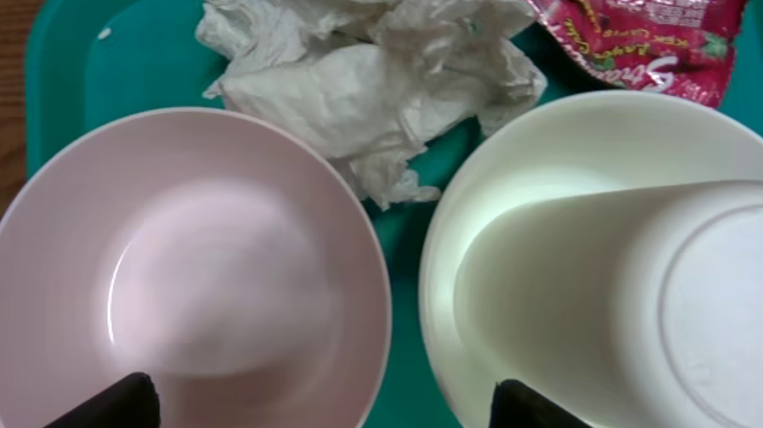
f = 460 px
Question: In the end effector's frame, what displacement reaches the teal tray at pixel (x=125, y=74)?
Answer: 81 mm to the left, then 50 mm up, then 125 mm forward.

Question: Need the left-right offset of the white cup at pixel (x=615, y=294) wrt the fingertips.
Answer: 58 mm to the right.

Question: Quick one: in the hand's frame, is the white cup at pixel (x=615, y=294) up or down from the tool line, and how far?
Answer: 22 mm up.

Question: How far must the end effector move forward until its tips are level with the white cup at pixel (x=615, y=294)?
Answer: 6 mm.

